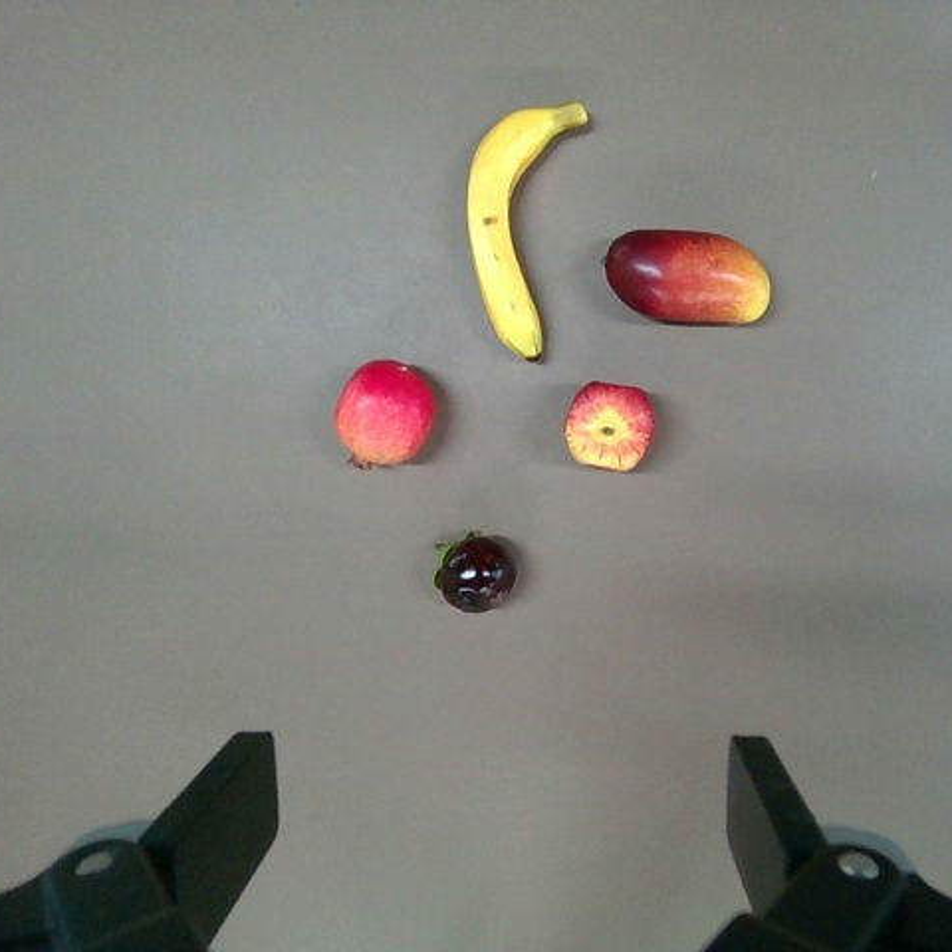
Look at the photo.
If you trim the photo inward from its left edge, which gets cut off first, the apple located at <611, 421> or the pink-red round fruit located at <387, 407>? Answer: the pink-red round fruit
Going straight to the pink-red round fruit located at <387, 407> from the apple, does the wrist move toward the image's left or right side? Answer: left
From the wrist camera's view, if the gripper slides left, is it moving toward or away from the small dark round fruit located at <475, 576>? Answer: toward
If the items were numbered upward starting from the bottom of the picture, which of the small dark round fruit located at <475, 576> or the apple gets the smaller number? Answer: the small dark round fruit
